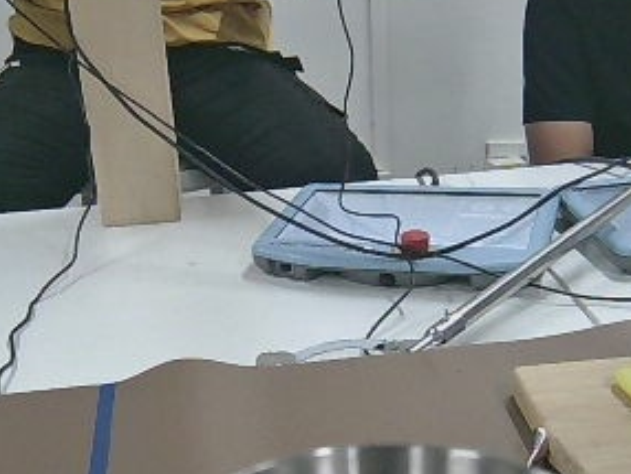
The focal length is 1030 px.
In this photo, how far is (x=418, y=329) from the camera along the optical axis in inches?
35.75

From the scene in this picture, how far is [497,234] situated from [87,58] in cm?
49.3

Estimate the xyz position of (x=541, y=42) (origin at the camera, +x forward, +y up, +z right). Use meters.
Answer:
(1.529, 0.282, 0.330)

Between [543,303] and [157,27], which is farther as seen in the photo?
[157,27]

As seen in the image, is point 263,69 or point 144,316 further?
point 263,69

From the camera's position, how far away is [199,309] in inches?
38.69

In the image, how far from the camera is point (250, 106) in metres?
1.48

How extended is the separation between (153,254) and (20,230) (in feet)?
0.65

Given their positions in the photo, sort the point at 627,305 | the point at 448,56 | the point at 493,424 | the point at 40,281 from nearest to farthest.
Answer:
the point at 493,424
the point at 627,305
the point at 40,281
the point at 448,56

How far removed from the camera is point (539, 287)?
0.99 meters

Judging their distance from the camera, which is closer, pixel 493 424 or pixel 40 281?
pixel 493 424

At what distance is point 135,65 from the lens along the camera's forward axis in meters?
1.18

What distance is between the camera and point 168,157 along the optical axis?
3.949 feet

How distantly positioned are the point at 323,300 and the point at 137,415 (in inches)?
16.08

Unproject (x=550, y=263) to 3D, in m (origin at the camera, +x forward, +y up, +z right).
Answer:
(0.958, -0.025, 0.219)

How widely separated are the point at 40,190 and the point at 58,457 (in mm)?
910

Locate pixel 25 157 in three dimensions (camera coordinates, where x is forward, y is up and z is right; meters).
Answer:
(1.411, 0.107, -0.395)

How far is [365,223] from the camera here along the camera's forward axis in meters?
1.09

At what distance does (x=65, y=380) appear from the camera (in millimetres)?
860

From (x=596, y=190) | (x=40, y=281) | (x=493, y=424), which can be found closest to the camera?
(x=493, y=424)

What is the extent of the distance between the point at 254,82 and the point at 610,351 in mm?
977

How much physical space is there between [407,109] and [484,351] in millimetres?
1985

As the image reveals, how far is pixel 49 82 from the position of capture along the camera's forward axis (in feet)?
4.99
